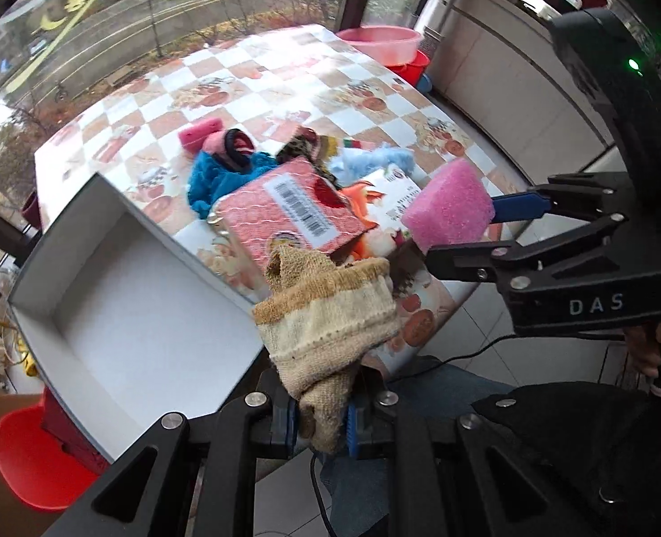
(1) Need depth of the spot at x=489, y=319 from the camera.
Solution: 0.991 m.
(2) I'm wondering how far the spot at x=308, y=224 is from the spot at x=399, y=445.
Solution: 0.146 m.
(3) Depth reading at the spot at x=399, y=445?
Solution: 0.058 m.
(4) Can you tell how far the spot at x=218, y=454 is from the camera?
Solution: 0.052 m.
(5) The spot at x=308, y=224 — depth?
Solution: 0.180 m.
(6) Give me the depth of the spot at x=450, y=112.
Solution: 1.345 m.
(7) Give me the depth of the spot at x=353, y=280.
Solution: 0.087 m.
